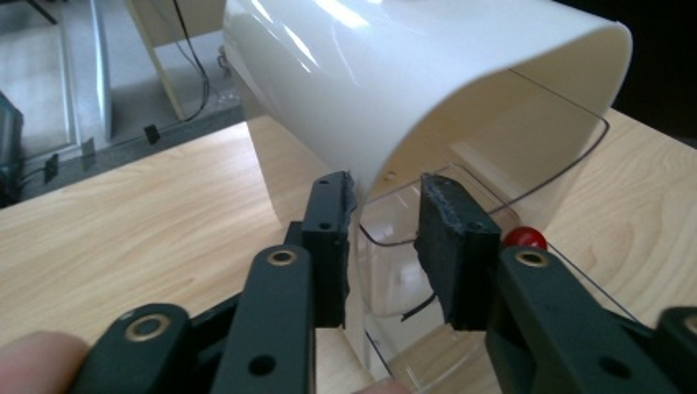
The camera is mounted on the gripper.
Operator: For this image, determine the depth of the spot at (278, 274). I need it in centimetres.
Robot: The depth is 6.8 cm.
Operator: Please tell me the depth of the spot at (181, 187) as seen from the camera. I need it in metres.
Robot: Its depth is about 0.372 m.
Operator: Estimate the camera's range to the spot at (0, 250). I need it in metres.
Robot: 0.329 m, roughly.
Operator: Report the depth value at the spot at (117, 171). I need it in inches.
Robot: 15.5 in from the camera.
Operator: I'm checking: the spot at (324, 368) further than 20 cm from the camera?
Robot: Yes.
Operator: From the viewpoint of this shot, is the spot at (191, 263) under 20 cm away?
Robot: No.
